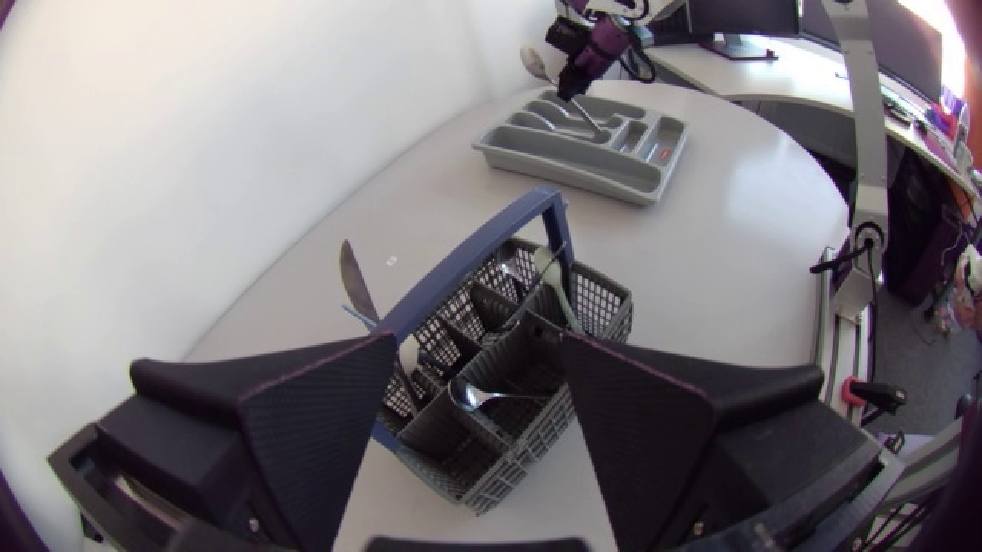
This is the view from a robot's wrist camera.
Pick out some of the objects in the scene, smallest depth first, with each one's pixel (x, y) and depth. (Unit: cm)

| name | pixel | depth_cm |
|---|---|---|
| metal knife | [353, 282] | 28.0 |
| gray dishwasher cutlery basket | [465, 313] | 35.7 |
| gray cutlery tray | [637, 151] | 53.7 |

